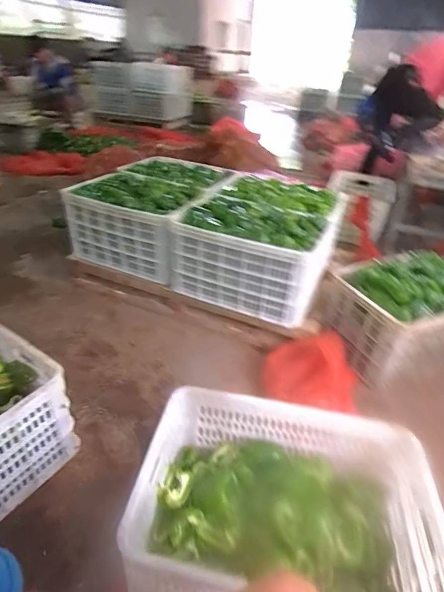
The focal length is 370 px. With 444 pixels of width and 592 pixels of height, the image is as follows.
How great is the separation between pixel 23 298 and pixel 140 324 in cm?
48.3

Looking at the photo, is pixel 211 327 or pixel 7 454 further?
pixel 211 327

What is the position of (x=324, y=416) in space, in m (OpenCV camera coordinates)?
(0.226, 0.266, 0.819)

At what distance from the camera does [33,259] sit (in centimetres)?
166.7

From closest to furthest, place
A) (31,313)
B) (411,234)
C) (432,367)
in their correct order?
(432,367) < (31,313) < (411,234)

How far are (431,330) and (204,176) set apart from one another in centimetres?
109.9

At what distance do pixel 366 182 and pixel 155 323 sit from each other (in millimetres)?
1709

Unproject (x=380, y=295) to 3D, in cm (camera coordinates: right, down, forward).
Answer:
(51.5, -0.1, 120.2)

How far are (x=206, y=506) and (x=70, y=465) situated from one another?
16.76 inches

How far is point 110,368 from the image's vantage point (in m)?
1.223

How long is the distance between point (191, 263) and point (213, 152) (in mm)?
1704

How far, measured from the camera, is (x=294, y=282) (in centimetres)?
117.0

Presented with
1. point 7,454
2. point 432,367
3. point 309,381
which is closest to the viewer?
point 7,454

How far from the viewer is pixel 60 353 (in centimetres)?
129.4

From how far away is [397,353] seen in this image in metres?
1.170

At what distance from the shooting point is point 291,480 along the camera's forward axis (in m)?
0.743

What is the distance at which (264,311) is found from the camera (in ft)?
4.198

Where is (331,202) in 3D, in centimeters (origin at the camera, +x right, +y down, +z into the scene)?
(45.1, -38.4, 152.0)

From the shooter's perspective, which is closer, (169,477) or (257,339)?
(169,477)

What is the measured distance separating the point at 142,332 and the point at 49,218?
0.877 m

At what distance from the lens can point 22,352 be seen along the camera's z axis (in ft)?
3.087

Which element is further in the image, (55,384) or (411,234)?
(411,234)

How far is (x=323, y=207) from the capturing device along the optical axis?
55.68 inches
